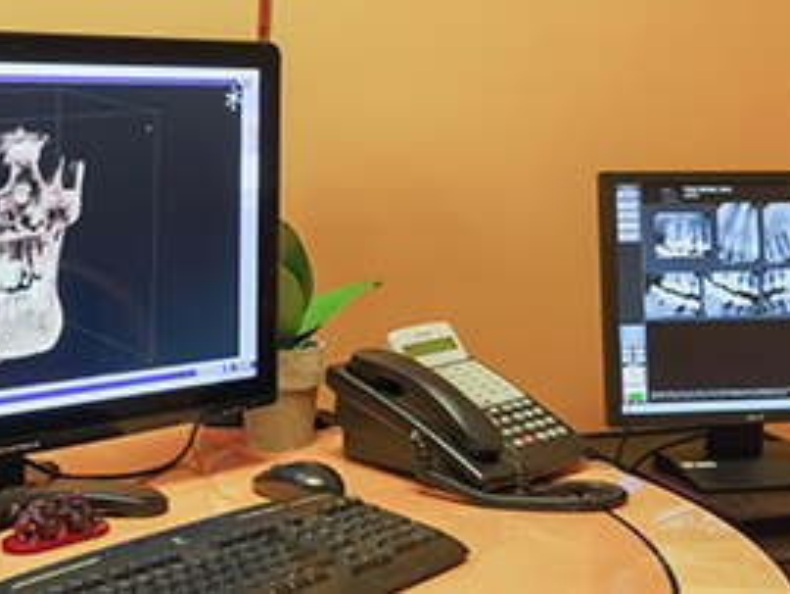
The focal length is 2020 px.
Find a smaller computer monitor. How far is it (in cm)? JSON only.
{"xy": [744, 313], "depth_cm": 224.0}
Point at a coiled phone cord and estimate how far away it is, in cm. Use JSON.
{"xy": [524, 492], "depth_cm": 199.7}
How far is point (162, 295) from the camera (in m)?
1.984
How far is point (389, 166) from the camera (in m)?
2.458
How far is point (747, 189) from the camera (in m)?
2.224
